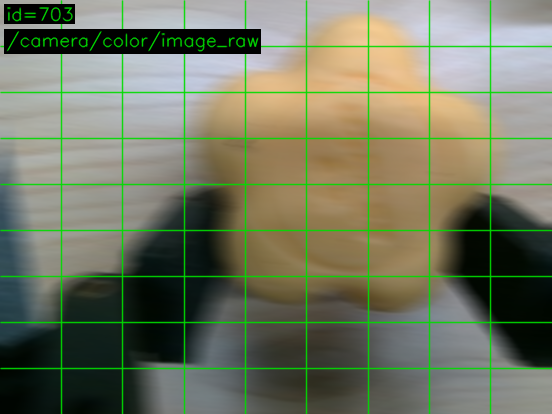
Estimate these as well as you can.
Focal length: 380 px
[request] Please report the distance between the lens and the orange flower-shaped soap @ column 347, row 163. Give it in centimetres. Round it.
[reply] About 7 centimetres.
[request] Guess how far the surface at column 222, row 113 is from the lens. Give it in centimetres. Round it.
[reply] About 7 centimetres.
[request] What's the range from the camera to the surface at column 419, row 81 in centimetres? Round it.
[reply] About 6 centimetres.
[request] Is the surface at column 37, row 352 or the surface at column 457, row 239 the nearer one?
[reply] The surface at column 37, row 352.
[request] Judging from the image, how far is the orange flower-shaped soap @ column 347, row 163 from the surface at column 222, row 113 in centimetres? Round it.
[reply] About 3 centimetres.
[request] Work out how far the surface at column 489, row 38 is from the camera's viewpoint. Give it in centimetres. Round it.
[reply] About 10 centimetres.
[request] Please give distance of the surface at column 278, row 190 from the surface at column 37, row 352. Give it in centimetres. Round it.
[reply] About 5 centimetres.
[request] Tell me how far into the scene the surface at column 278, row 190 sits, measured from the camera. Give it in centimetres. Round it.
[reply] About 7 centimetres.
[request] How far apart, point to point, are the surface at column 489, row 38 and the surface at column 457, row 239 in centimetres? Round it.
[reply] About 6 centimetres.
